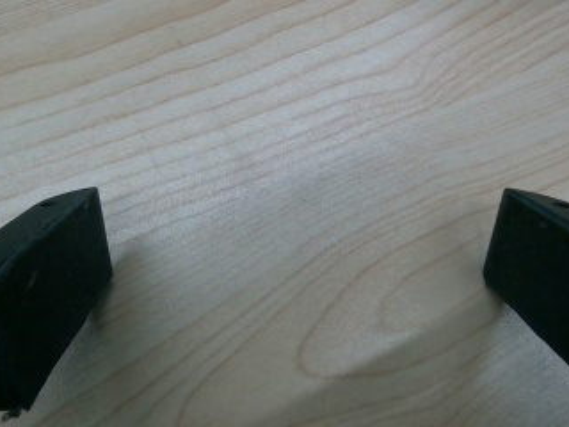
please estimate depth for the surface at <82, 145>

In this image, the depth of the surface at <82, 145> is roughly 107 mm.

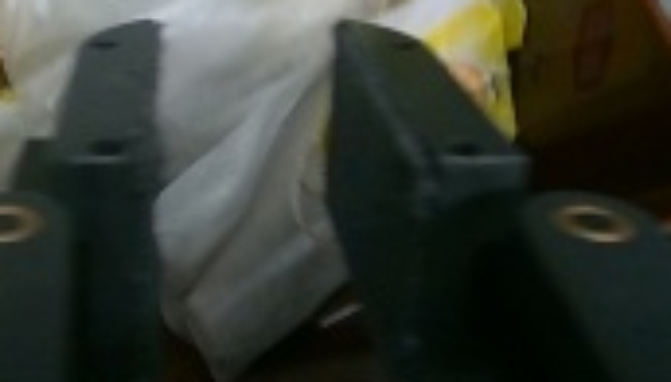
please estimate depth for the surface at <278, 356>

In this image, the depth of the surface at <278, 356> is roughly 114 mm.

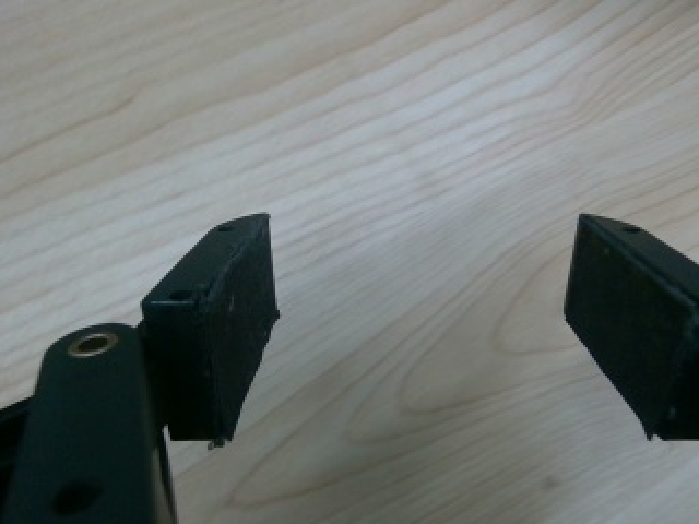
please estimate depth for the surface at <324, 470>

In this image, the depth of the surface at <324, 470> is roughly 117 mm.

